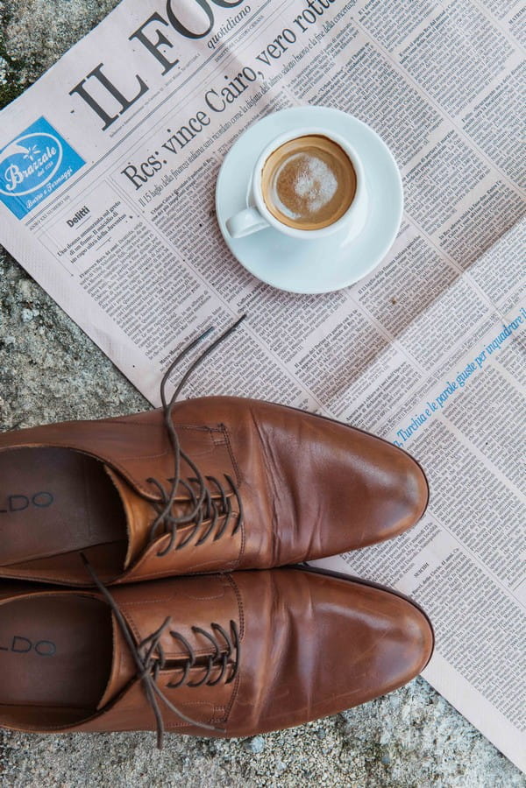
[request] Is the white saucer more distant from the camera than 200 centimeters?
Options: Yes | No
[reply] No
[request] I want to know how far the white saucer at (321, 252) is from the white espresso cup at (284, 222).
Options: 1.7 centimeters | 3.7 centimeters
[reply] 3.7 centimeters
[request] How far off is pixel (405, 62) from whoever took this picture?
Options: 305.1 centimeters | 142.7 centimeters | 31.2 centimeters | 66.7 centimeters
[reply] 66.7 centimeters
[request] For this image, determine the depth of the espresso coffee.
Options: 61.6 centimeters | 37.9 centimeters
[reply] 61.6 centimeters
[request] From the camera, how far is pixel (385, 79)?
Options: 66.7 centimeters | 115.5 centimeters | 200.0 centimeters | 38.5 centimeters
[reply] 66.7 centimeters
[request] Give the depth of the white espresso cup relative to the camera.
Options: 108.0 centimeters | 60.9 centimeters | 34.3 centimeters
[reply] 60.9 centimeters
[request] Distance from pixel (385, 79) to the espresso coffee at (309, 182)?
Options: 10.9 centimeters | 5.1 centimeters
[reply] 10.9 centimeters
